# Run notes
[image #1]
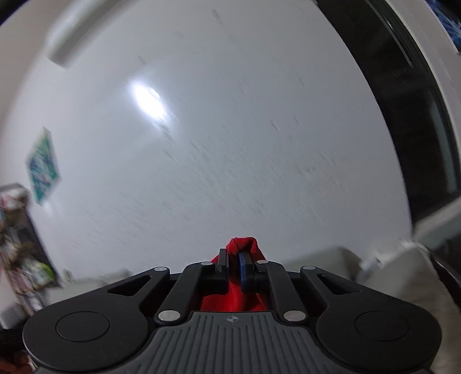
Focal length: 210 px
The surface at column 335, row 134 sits 0.70 m from the camera.
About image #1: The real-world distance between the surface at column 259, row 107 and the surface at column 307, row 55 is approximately 0.30 m.
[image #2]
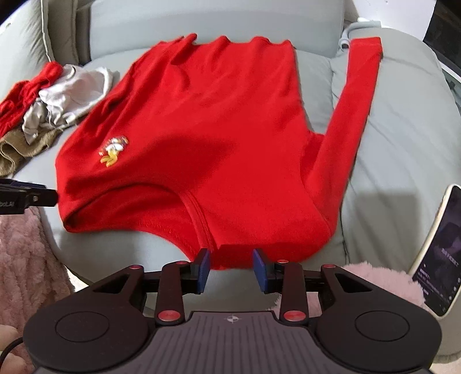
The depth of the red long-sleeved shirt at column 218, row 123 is 0.30 m.
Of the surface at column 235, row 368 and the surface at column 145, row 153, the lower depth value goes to the surface at column 235, row 368.
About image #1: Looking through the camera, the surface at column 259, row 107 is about 0.74 m away.
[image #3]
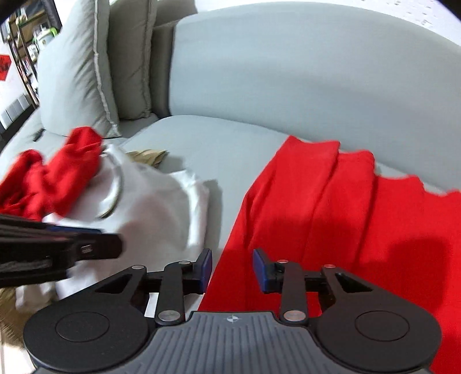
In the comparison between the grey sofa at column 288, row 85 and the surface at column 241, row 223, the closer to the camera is the surface at column 241, row 223.
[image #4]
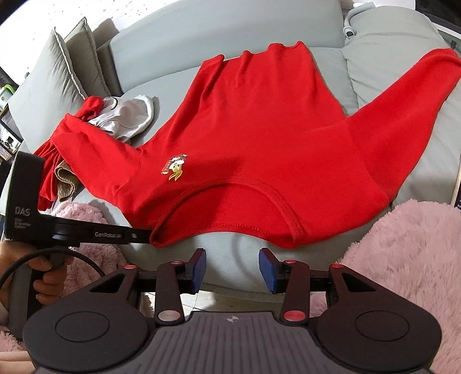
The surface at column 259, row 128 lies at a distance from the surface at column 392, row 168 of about 0.20 m.
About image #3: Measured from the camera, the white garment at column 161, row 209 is 0.20 m away.
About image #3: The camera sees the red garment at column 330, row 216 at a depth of 0.21 m.
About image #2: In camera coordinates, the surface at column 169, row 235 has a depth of 0.21 m.
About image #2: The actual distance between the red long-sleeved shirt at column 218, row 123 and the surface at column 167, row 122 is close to 0.08 m.
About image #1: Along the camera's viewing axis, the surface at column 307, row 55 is 0.65 m out.
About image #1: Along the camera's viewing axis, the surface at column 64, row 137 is 1.02 m out.
